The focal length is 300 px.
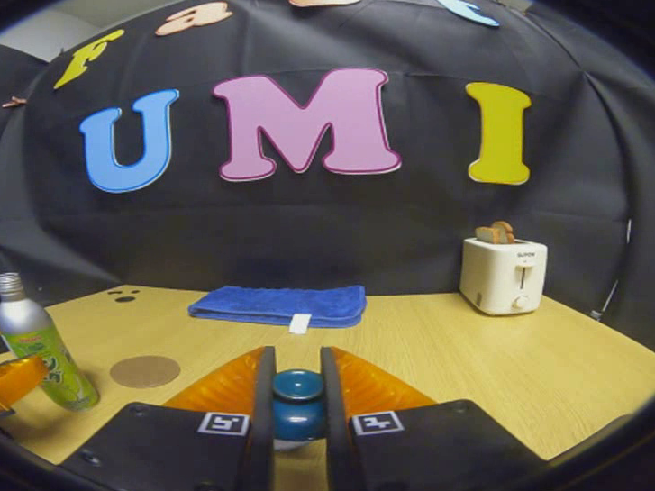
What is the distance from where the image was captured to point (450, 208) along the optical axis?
0.580 meters

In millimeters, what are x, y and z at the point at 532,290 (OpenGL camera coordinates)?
(377, -91, -419)

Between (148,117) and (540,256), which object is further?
(148,117)

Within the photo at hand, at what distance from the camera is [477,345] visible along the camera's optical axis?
37.1cm

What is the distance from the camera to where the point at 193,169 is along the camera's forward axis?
57.3 centimetres

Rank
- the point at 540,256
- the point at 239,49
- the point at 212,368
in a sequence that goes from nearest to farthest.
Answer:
1. the point at 212,368
2. the point at 540,256
3. the point at 239,49

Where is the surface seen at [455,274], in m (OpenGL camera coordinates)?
(0.307, -0.077, -0.634)

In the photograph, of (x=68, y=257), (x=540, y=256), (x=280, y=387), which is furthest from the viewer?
(x=68, y=257)

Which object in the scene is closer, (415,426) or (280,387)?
(415,426)

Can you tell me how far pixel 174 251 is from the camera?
2.120 feet

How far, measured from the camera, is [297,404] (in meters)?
0.098

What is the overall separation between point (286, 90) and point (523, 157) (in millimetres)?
541

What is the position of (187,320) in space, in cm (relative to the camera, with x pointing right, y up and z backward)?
(-27.6, -17.2, -50.7)

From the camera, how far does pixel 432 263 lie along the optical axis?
62.7 centimetres

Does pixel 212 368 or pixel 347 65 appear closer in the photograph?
pixel 212 368

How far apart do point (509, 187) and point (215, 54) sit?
75.4cm

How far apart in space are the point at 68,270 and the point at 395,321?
0.968 meters

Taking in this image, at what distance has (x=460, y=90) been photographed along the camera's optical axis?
483mm

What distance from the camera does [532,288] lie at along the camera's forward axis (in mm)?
418

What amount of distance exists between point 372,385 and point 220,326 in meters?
0.456

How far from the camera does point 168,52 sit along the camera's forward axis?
48.7 cm

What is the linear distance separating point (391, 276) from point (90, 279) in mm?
887

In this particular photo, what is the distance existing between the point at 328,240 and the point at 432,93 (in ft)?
1.411
